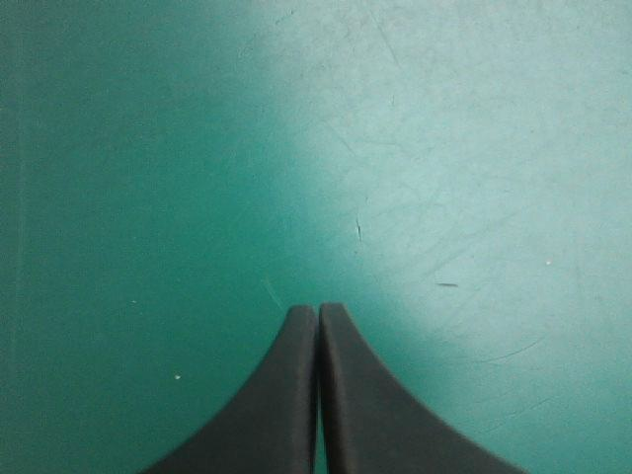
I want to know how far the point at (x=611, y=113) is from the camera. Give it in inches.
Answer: Depth: 9.1 inches.
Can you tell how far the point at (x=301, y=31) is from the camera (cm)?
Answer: 25.6 centimeters.
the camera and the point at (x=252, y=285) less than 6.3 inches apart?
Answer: Nope.
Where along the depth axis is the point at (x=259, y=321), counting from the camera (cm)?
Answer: 23.0 centimeters or so.
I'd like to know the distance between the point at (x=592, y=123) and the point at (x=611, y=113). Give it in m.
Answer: Estimated: 0.010 meters.
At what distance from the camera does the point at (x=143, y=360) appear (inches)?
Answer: Looks like 9.1 inches.
